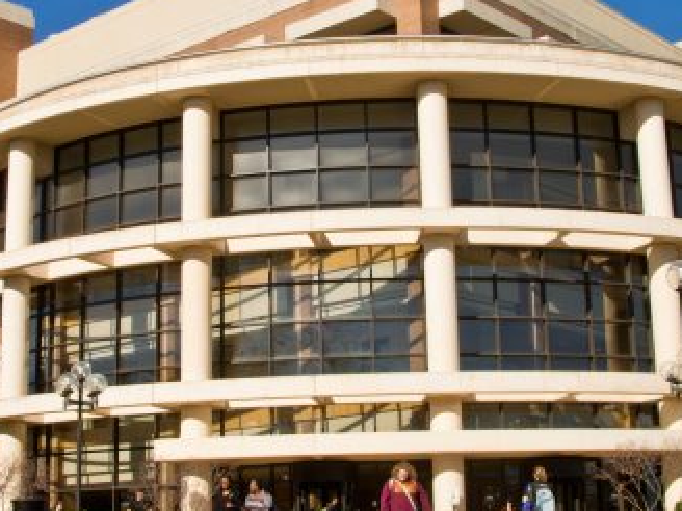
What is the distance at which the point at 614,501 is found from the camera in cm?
3624

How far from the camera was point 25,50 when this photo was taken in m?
58.2

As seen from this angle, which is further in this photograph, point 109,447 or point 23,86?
point 23,86

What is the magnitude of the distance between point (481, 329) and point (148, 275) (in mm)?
9825

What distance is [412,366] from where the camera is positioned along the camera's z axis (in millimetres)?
35857

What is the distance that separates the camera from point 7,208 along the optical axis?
134 feet

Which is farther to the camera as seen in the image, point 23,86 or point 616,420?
point 23,86

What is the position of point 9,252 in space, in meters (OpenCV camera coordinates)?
(-9.85, -0.09, 39.46)

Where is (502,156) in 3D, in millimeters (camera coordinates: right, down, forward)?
(4588, -2816, 38182)

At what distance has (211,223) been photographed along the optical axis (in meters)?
35.7

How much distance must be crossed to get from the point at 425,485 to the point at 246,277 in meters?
7.55

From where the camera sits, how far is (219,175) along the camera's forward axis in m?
38.4

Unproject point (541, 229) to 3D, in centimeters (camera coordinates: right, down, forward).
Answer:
(530, -69, 3551)

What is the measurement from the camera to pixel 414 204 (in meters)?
37.2

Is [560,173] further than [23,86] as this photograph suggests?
No

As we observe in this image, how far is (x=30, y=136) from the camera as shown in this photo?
40.8m

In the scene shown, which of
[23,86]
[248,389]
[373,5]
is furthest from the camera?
[23,86]

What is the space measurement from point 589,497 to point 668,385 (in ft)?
12.3

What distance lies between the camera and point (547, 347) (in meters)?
36.5

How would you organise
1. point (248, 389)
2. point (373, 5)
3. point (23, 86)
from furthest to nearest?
point (23, 86), point (373, 5), point (248, 389)

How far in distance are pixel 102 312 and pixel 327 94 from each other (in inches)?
367

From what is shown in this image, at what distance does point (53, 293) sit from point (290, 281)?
8.40 meters

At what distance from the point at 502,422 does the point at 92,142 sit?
15.2 metres
